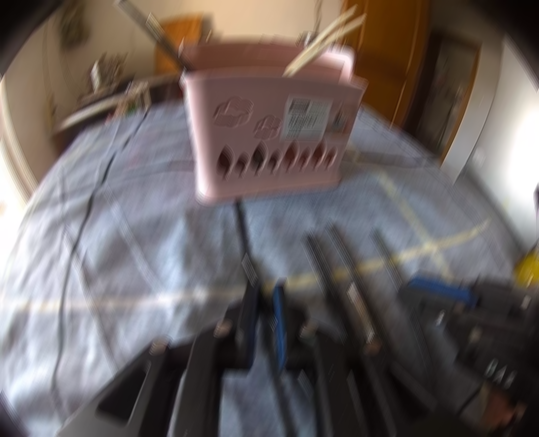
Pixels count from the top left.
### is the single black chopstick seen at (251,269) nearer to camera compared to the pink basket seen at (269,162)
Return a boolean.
True

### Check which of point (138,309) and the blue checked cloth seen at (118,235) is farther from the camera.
Looks like the blue checked cloth seen at (118,235).

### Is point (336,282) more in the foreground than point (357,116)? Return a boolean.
True

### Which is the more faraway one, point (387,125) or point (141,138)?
The farther one is point (387,125).

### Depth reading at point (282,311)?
I'd say 0.092 m.

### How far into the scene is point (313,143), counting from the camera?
Around 0.165 m.

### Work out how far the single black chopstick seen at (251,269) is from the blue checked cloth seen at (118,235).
roughly 0.119 m

